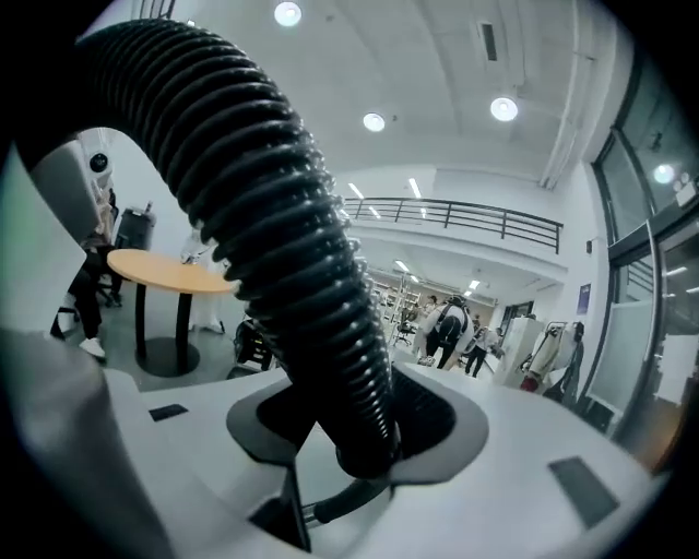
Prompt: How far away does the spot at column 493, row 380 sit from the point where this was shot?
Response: 2.996 m, roughly.

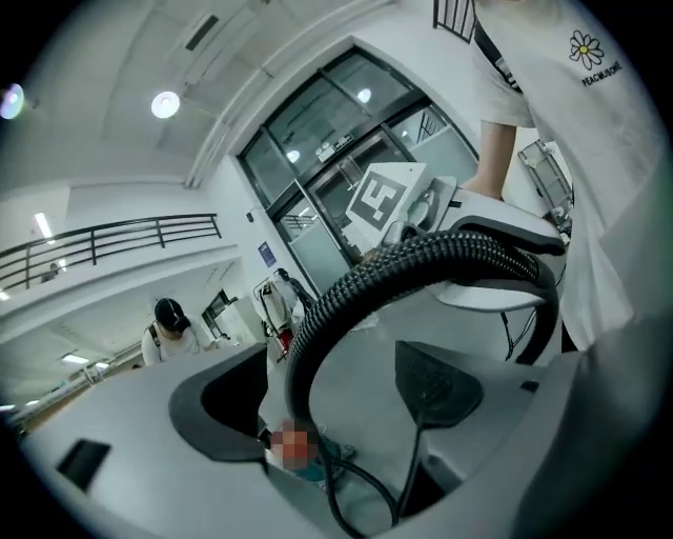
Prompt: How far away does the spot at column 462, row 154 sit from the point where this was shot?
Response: 1.725 m, roughly.

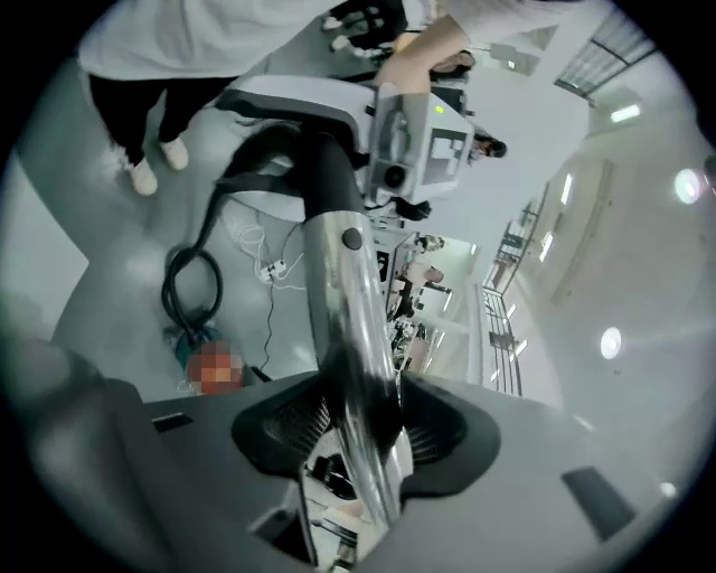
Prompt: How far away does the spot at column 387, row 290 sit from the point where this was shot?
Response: 1.891 m, roughly.

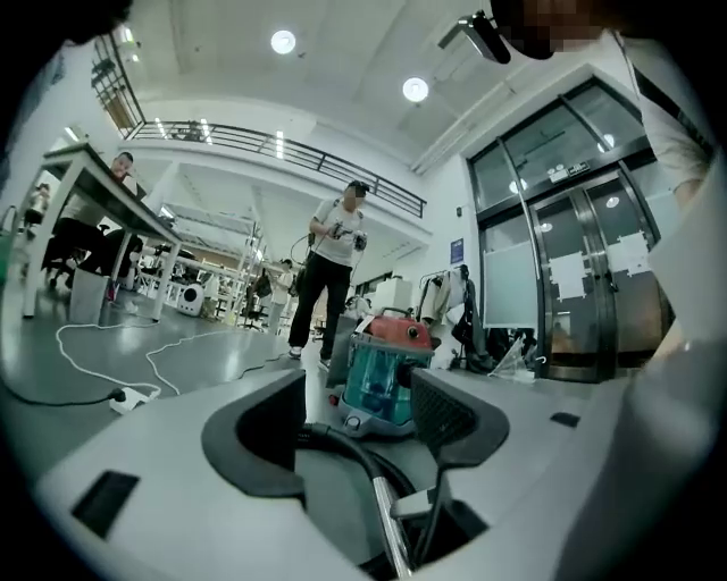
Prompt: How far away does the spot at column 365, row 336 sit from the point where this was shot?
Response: 0.582 m, roughly.

